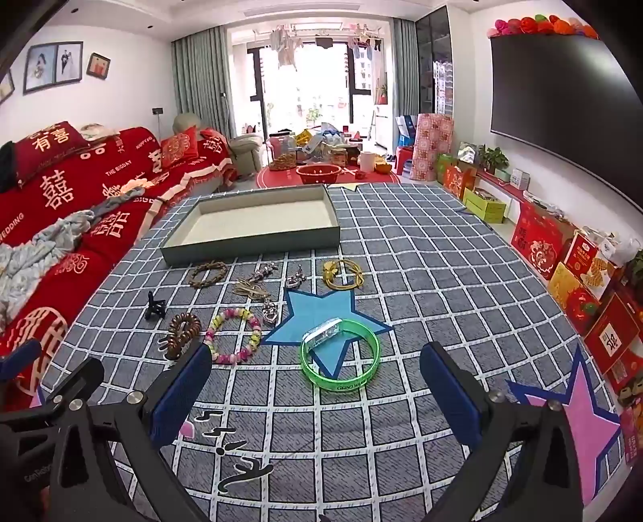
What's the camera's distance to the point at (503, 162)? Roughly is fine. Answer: I'd say 65 inches.
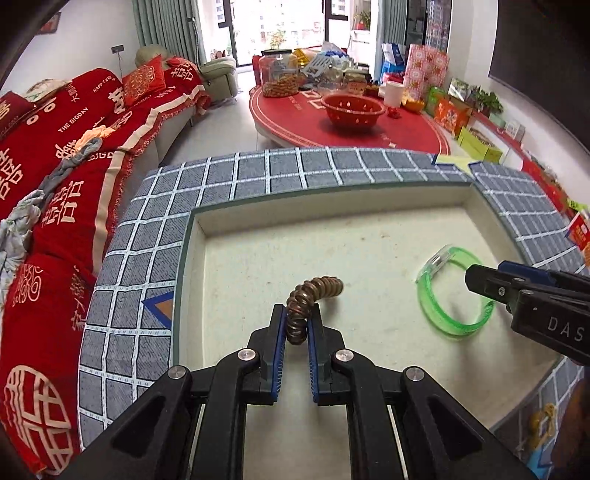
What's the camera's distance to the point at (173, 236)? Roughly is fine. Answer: I'd say 8 inches.
